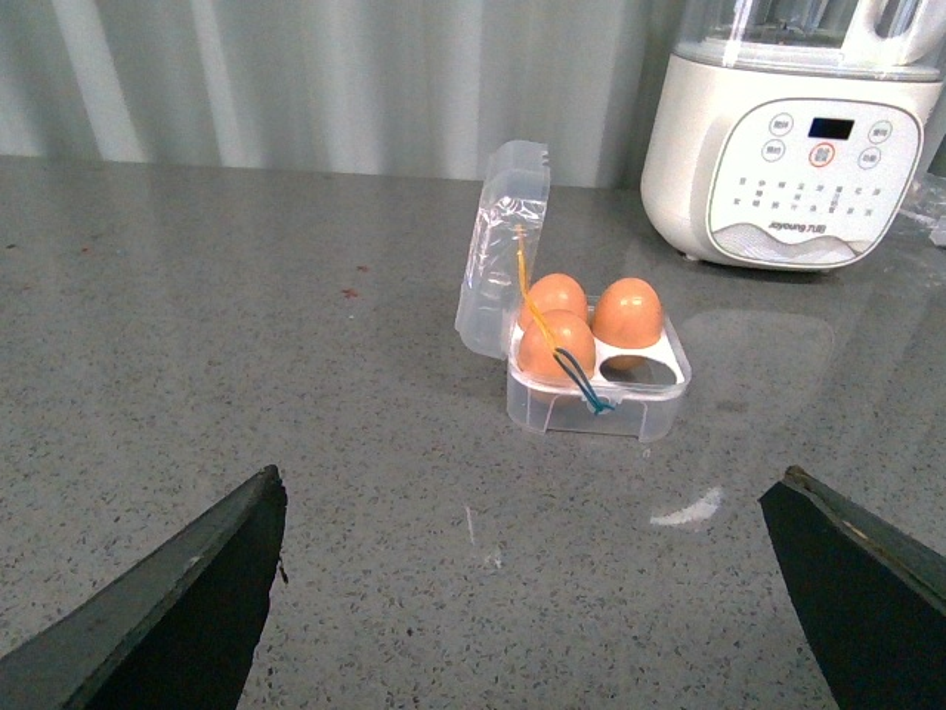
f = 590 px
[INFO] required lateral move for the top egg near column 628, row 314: right
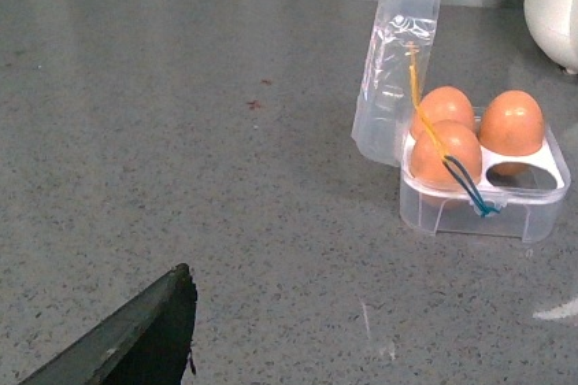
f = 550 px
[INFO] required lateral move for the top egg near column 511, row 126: right
